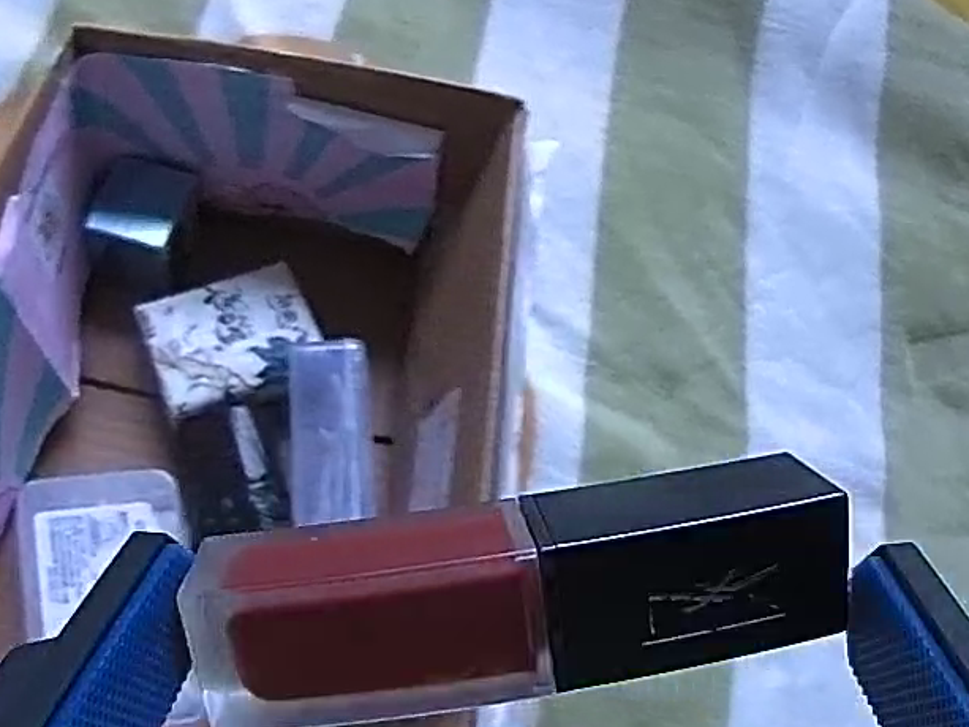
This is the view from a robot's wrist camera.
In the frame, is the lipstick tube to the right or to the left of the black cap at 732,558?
Left.
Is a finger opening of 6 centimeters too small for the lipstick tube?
No.
